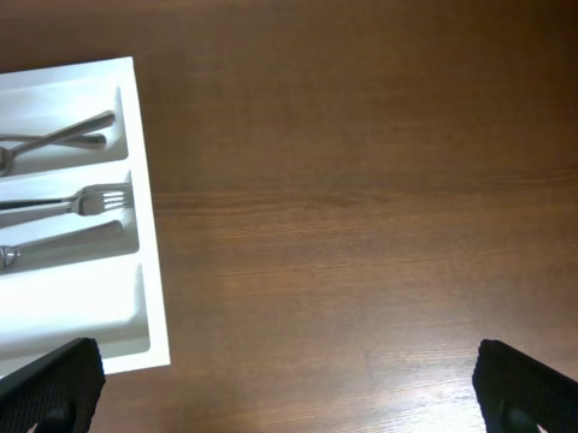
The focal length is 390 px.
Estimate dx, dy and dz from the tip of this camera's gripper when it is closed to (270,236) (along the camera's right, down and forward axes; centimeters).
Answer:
(-2.1, -1.1, 37.0)

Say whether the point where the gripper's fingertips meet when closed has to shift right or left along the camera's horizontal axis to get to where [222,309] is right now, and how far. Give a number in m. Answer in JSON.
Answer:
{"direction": "left", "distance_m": 0.076}

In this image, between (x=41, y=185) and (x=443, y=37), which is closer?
(x=41, y=185)

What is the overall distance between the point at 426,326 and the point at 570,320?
7.08 inches

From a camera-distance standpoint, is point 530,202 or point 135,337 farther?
point 530,202

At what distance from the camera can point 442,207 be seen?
483 mm

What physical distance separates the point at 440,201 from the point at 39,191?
0.479 m

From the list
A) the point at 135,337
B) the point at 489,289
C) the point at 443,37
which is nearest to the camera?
the point at 135,337

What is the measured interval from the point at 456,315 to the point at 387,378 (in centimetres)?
11.2

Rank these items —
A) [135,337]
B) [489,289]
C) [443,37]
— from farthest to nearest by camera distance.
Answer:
[443,37]
[489,289]
[135,337]

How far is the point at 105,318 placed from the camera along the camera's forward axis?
17.26 inches

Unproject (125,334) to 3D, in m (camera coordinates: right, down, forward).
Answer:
(-0.183, 0.133, 0.435)

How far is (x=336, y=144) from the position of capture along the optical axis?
1.591 feet

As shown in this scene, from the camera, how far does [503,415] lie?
0.084 metres

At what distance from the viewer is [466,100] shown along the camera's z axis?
50.4 centimetres

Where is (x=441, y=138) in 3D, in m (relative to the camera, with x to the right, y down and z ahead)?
(0.193, -0.098, 0.495)

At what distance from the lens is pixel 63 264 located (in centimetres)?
40.6

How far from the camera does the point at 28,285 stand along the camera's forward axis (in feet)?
1.435

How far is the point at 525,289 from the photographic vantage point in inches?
18.79

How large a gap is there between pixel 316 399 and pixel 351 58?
0.420m

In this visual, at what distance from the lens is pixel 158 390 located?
0.436 meters

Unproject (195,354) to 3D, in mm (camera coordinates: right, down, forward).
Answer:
(-106, 157, 443)

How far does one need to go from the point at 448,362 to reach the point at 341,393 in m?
0.132

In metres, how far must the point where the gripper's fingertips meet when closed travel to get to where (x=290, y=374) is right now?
0.382

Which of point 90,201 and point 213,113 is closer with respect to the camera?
point 90,201

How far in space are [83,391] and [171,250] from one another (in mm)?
380

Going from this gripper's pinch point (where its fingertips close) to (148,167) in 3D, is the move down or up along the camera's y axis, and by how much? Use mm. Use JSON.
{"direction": "up", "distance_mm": 93}
